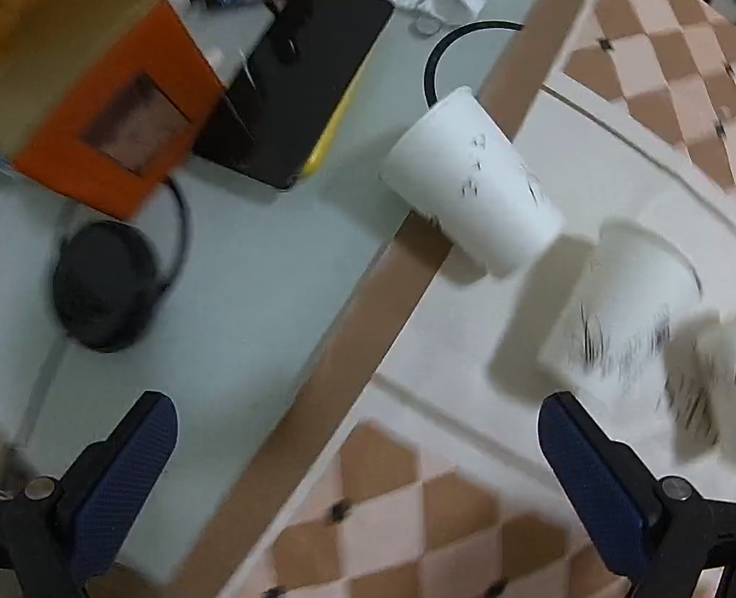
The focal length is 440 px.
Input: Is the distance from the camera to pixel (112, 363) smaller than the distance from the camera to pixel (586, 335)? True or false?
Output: false
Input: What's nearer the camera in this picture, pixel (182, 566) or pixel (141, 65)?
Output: pixel (141, 65)
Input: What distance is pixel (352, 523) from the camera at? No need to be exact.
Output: about 25 centimetres
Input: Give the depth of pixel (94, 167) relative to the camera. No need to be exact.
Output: about 21 centimetres
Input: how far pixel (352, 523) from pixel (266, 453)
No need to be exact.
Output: about 7 centimetres
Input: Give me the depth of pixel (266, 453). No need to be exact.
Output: about 26 centimetres
